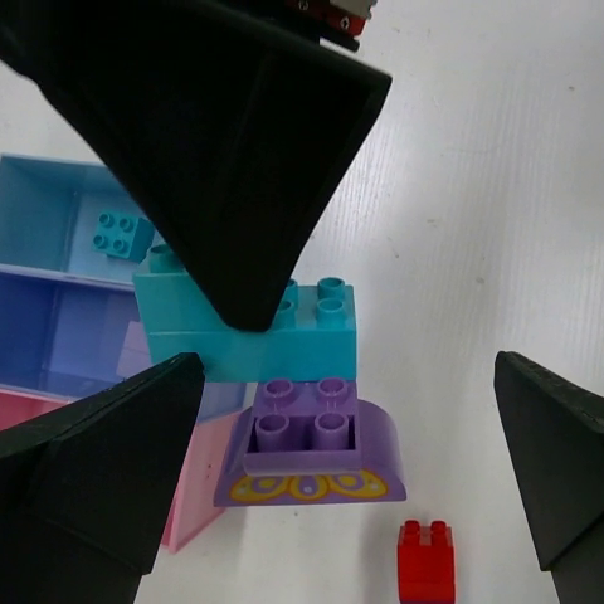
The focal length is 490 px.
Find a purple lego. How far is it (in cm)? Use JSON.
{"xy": [311, 443], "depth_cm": 13.9}
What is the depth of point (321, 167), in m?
0.114
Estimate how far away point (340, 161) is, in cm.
11.1
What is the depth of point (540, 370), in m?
0.123
